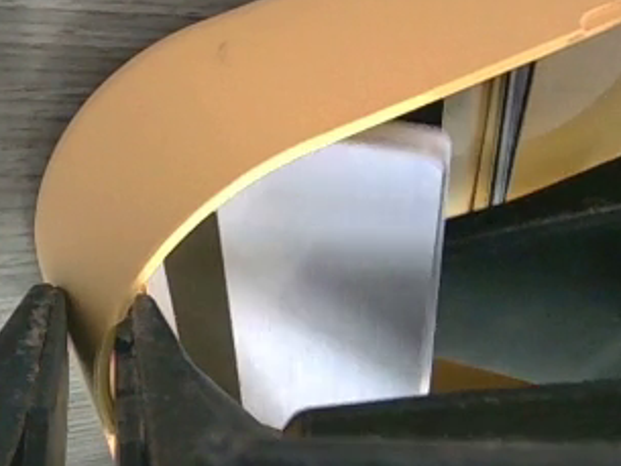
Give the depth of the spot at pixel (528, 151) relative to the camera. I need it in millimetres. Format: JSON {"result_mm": 208}
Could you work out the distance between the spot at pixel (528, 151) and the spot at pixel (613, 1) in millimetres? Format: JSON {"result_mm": 71}
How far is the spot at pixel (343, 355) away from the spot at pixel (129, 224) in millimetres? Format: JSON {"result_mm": 70}
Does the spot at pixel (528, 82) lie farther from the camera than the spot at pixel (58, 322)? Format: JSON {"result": true}
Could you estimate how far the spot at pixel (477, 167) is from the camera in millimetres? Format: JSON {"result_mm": 202}
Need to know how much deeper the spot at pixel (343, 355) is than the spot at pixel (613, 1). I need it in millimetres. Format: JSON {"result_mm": 40}
